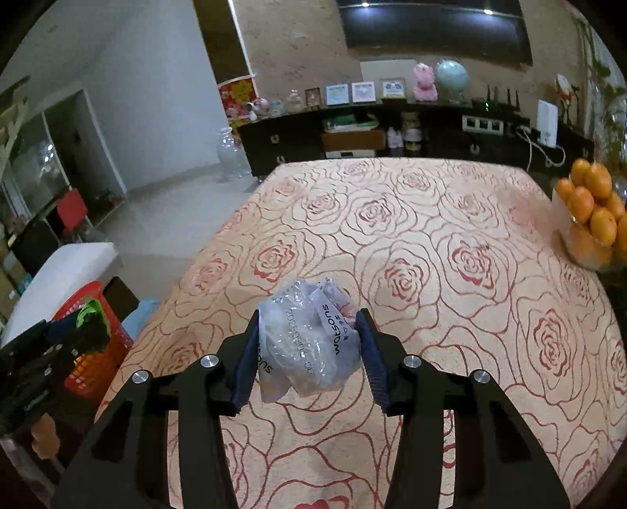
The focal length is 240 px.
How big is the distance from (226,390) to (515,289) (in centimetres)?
29.1

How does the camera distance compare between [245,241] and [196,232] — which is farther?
[196,232]

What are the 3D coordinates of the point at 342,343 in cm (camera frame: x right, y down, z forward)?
(1.4, 3.8, 10.3)

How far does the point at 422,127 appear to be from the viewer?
1.123 m

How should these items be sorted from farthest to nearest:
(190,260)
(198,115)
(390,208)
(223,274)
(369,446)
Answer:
(198,115), (190,260), (390,208), (223,274), (369,446)

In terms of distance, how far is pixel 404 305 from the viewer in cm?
23.0

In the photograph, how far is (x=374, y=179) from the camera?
1.474ft

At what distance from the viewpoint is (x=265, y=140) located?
4.341ft

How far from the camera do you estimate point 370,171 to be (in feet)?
1.569

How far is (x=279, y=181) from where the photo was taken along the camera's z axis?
0.532m

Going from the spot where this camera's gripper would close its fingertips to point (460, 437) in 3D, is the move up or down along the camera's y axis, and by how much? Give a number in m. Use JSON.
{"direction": "down", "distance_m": 0.020}

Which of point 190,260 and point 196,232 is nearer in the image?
point 190,260

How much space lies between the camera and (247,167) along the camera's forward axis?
6.006ft

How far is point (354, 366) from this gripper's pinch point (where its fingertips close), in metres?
0.034

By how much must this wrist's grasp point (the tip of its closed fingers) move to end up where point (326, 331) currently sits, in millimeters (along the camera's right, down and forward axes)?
(6, -4, -25)

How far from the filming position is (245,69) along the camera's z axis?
4.465ft

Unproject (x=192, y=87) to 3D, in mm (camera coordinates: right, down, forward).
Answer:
(-1063, -1523, 1567)

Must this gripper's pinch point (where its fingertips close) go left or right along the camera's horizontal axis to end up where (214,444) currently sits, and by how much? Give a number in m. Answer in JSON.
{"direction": "left", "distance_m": 0.024}

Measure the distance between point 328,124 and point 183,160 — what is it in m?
1.774

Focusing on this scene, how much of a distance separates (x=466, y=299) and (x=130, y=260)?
1.821 m

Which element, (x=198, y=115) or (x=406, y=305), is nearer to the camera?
(x=406, y=305)

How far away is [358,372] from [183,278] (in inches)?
11.35

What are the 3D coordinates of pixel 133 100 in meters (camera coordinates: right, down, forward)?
(-2.036, -1.801, 1.730)

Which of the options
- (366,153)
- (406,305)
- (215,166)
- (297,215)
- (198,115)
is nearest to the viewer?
(406,305)

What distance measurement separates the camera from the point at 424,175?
430 millimetres

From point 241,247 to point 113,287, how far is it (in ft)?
1.763

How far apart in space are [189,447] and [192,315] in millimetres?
270
